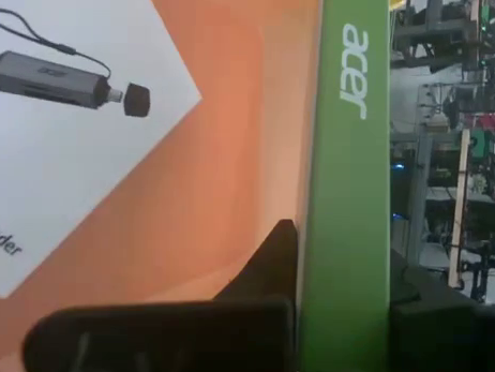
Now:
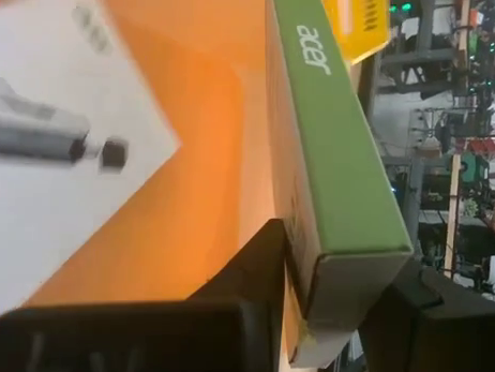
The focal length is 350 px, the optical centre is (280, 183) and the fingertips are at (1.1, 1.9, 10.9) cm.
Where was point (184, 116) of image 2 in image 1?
[203, 69]
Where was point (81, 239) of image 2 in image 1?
[106, 189]
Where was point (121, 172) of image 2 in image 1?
[143, 121]
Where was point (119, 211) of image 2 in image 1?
[140, 166]
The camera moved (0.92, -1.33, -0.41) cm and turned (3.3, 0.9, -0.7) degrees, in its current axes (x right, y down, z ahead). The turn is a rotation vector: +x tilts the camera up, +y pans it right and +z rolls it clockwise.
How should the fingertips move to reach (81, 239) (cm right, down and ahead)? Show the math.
In image 1: (106, 189)
Lens distortion: small
With the camera's turn undone = (106, 189) rotated by (-3.3, -0.9, 0.7) degrees = (98, 207)
Disparity in y = 207 − 239 = -32 px
Pixels from centre = 207 − 183 = 24 px
Depth = (focal length × move down − pixels from centre × move ahead) / disparity = (350 × (-1.33) − 24 × (-0.41)) / (-32) = (-465.5 − (-9.84)) / (-32) = -455.66 / (-32) = 14.2 cm
Right of the camera = (x − centre x) × depth / focal length = (81 − 280) × 14.2 / 350 = -8.1 cm
Down from the camera = (y − centre y) × depth / focal length = (239 − 183) × 14.2 / 350 = 2.3 cm
Offset = (right, down, depth) − fingertips = (-8.1, 2.3, 14.2) − (1.1, 1.9, 10.9) = (-9.2, 0.4, 3.3) cm
Between the fingers? no
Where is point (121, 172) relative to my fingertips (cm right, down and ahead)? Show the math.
In image 1: (143, 121)
Lens distortion: small
With the camera's turn undone = (143, 121) rotated by (-3.3, -0.9, 0.7) degrees = (138, 140)
Disparity in y = 140 − 172 = -32 px
Pixels from centre = 140 − 183 = -43 px
Depth = (focal length × move down − pixels from centre × move ahead) / disparity = (350 × (-1.33) − (-43) × (-0.41)) / (-32) = (-465.5 − 17.63) / (-32) = -483.13 / (-32) = 15.1 cm
Right of the camera = (x − centre x) × depth / focal length = (121 − 280) × 15.1 / 350 = -6.9 cm
Down from the camera = (y − centre y) × depth / focal length = (172 − 183) × 15.1 / 350 = -0.5 cm
Offset = (right, down, depth) − fingertips = (-6.9, -0.5, 15.1) − (1.1, 1.9, 10.9) = (-8.0, -2.4, 4.2) cm
Between the fingers? no
